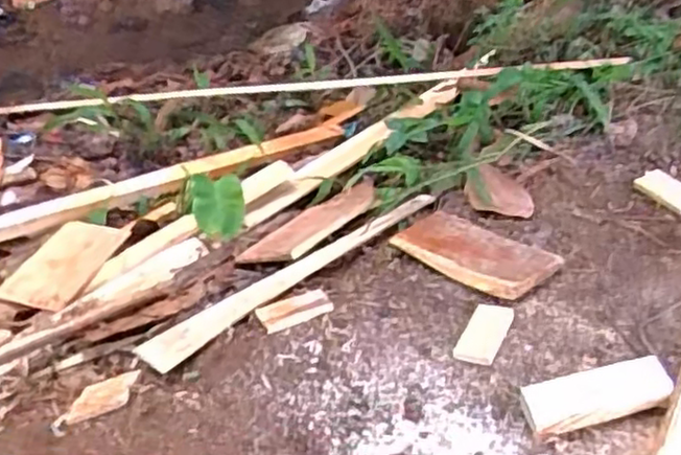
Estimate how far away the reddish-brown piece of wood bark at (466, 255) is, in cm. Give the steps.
Endpoints: (403, 229), (543, 283)
Real size: about 16.3 cm
Apparent size = sqrt((543 - 403)^2 + (283 - 229)^2) = 150 px
Focal length: about 750 px
Distance from the camera = focal length * real size / apparent size = 750 * 16.3 / 150 = 81.5 cm
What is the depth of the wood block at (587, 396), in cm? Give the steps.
Endpoints: (524, 415), (670, 377)
Real size: about 12.4 cm
Apparent size = sqrt((670 - 524)^2 + (415 - 377)^2) = 151 px
Distance from the camera = focal length * real size / apparent size = 750 * 12.4 / 151 = 61.6 cm
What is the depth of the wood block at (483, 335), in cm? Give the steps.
Endpoints: (497, 305), (469, 363)
Real size: about 6.0 cm
Apparent size = sqrt((497 - 469)^2 + (363 - 305)^2) = 64 px
Distance from the camera = focal length * real size / apparent size = 750 * 6.0 / 64 = 70.3 cm
